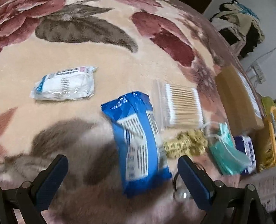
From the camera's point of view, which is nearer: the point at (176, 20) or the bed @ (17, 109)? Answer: the bed @ (17, 109)
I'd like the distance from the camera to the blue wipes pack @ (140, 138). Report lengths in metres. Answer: 0.136 m
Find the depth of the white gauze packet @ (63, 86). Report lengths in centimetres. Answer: 15.0 cm
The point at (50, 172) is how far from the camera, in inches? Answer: 2.7 in
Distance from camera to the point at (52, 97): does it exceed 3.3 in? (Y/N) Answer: Y
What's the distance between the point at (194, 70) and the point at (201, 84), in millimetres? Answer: 38 mm
